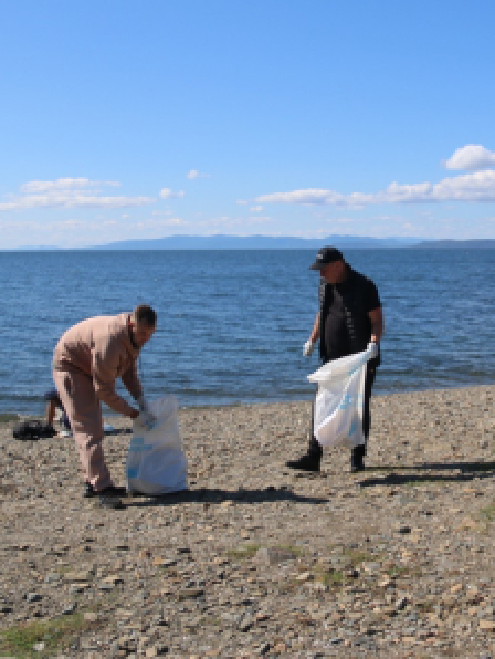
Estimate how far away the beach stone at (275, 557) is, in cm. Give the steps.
Edges: (254, 556), (295, 556)
Real size ≈ 30.0 cm
Size in pixels = 295 - 254 = 41 px
Focal length ≈ 780 px
Distance = focal length · real size / size in pixels = 780 · 30.0 / 41 = 570.7 cm
